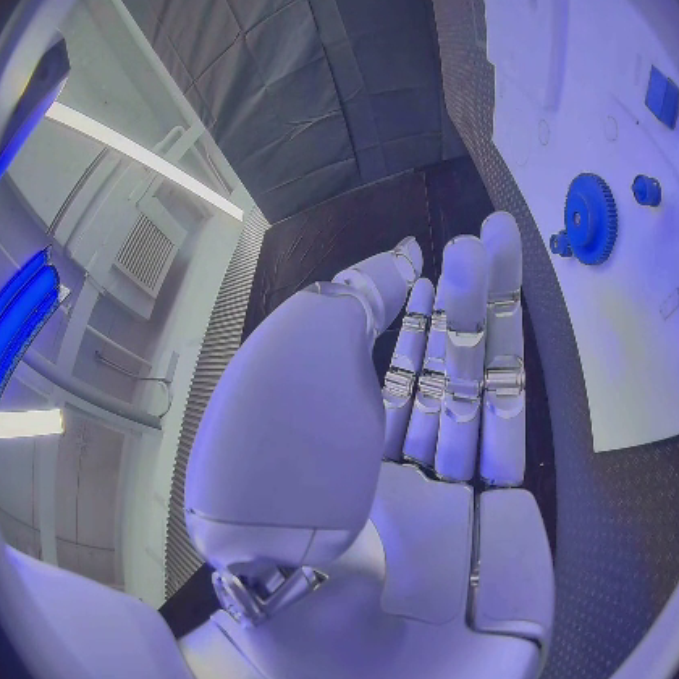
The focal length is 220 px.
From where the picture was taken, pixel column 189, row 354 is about 4.1 feet away.
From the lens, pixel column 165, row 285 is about 5.1 feet away.
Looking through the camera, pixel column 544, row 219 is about 0.5 feet away.
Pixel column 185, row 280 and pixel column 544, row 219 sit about 7.2 feet from each other.
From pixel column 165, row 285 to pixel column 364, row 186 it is 5.7 feet.
